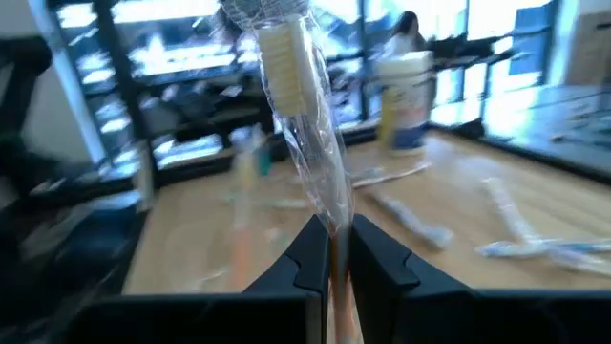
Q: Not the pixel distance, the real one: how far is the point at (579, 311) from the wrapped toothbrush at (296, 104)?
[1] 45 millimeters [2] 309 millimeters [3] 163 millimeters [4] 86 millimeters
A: [4]
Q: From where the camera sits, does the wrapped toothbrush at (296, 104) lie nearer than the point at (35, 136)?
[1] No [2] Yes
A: [2]
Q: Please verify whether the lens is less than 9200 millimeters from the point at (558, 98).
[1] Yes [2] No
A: [1]
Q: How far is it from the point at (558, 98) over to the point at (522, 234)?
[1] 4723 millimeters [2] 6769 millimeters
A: [1]
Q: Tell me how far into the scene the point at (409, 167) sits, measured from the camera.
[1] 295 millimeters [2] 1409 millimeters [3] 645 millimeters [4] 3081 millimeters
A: [3]
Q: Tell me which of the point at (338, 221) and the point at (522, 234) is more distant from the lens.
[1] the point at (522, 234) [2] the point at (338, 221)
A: [1]
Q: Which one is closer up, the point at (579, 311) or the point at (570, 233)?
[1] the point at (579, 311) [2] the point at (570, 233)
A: [1]
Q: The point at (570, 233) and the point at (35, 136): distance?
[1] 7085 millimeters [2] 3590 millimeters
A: [2]
